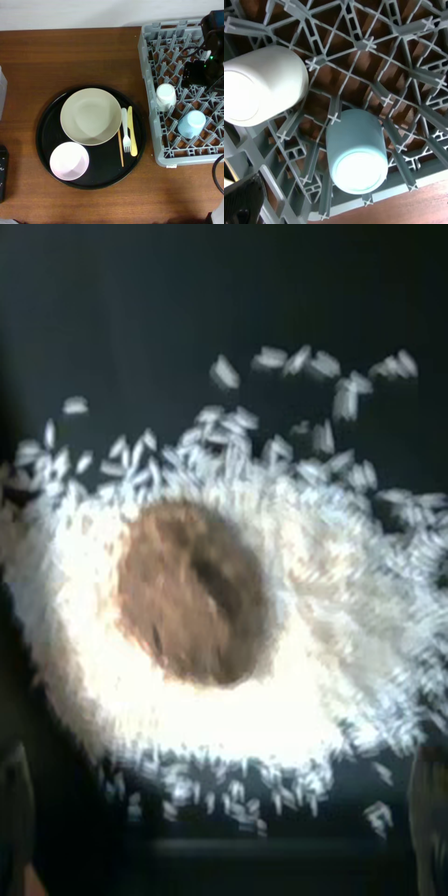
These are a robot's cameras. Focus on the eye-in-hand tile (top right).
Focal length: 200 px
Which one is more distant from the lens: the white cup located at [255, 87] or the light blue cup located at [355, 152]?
the light blue cup
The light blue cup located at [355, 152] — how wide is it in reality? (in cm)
6.2 centimeters
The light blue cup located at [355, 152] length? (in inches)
3.9 inches
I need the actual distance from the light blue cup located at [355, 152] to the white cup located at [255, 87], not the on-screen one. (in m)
0.106 meters
